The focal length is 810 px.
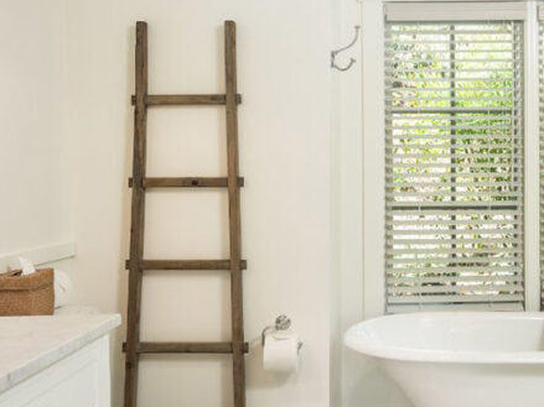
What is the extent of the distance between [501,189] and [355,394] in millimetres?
1261

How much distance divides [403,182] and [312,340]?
1.09 m

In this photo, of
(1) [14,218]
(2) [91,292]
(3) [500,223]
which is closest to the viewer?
(1) [14,218]

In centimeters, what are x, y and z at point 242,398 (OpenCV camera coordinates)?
(-11, 76, 317)

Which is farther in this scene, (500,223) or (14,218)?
(500,223)

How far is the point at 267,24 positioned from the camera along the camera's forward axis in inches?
127

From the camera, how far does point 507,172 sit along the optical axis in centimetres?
395

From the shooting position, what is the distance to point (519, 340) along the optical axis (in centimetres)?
374

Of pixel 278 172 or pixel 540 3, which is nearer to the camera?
pixel 278 172

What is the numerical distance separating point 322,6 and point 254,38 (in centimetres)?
30

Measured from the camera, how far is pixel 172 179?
10.5ft

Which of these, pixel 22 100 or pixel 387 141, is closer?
pixel 22 100

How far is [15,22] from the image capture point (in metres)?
2.86

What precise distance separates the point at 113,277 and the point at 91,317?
3.80 feet

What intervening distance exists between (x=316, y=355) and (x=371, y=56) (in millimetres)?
1545

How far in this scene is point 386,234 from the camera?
4.02 meters

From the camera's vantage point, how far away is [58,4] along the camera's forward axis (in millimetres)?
3207

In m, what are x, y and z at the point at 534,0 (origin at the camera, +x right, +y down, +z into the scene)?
(1.30, -1.00, 3.87)

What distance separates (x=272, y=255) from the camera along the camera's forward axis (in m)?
3.26

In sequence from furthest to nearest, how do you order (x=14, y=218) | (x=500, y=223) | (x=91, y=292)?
(x=500, y=223)
(x=91, y=292)
(x=14, y=218)

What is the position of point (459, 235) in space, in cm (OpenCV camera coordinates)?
(93, 16, 397)

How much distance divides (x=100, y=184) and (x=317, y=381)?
3.88ft

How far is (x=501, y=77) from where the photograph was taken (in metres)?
3.94
